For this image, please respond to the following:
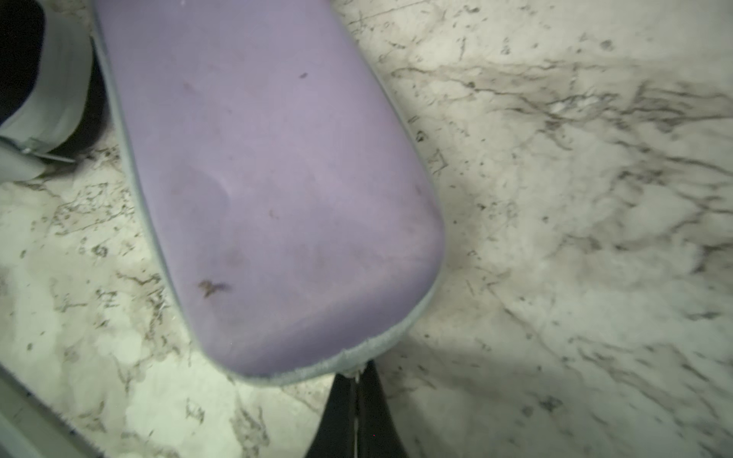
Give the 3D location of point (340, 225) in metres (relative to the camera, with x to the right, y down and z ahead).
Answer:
(-0.005, 0.001, 0.073)

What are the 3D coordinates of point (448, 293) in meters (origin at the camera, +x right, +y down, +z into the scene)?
(0.037, 0.027, 0.103)

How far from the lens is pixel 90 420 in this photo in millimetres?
121

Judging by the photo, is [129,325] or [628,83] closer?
[628,83]

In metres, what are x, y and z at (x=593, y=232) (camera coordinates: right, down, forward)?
(0.091, 0.004, 0.098)

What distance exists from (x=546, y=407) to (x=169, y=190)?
0.144m

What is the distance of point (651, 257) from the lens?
0.093 meters

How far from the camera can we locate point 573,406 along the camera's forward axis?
0.287 ft

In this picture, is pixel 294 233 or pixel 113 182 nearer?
pixel 294 233

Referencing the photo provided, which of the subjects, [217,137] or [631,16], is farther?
[631,16]

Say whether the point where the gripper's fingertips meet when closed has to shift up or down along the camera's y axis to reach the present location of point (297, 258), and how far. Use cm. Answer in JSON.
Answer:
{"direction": "up", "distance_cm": 4.1}

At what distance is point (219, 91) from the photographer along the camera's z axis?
9.0 cm

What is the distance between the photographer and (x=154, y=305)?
0.128 metres

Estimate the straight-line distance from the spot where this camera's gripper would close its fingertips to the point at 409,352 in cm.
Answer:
2.1

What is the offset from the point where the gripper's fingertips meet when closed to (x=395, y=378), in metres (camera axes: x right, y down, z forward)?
(0.014, 0.006, 0.005)

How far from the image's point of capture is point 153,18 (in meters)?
0.102

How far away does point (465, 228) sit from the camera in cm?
10.7

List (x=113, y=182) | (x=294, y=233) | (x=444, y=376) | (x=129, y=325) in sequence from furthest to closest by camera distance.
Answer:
(x=113, y=182), (x=129, y=325), (x=444, y=376), (x=294, y=233)

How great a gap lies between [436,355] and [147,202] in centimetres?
11.3

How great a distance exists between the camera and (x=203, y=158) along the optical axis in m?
0.084

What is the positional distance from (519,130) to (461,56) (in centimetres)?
4.5

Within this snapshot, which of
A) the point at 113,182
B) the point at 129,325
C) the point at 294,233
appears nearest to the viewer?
the point at 294,233

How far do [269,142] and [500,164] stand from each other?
9.4 centimetres

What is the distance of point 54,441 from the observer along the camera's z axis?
0.406ft

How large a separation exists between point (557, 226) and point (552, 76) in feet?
0.210

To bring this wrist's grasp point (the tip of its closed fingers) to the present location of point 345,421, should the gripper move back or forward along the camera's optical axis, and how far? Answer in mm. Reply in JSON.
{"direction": "back", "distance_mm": 31}

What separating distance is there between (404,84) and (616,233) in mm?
105
